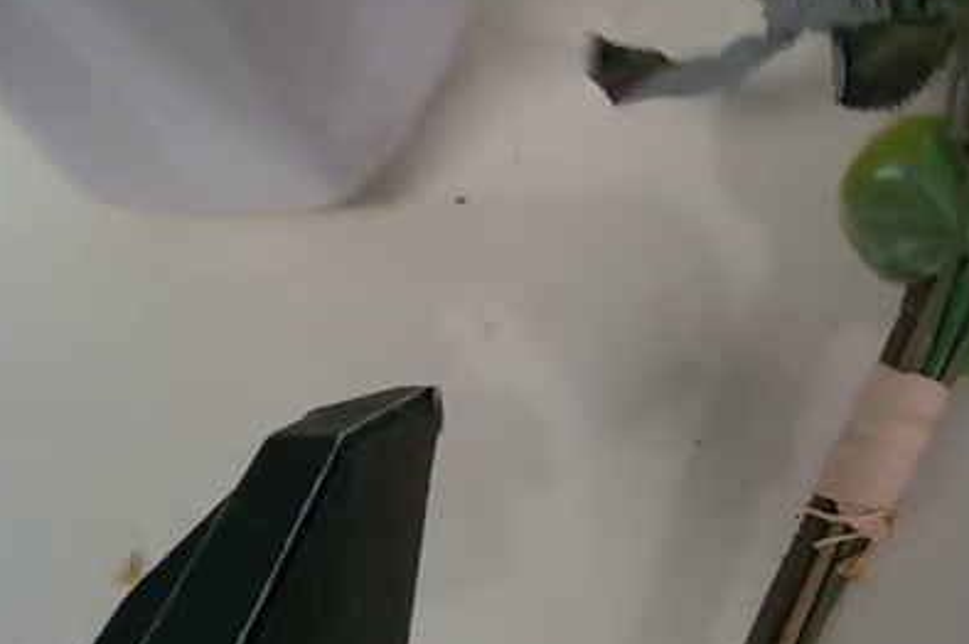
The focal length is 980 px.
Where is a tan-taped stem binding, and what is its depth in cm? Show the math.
Position in the image: (879, 446)
Opposite edges: (845, 521), (913, 374)
Span in the image = √((913 - 845)² + (521 - 374)²) = 162 px
True span ≈ 2.7 cm
Depth = focal length · true span / span in the image = 980 · 2.7 / 162 = 16.3 cm
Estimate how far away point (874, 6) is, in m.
0.134
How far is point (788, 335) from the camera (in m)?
0.182
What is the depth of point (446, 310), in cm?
18.6
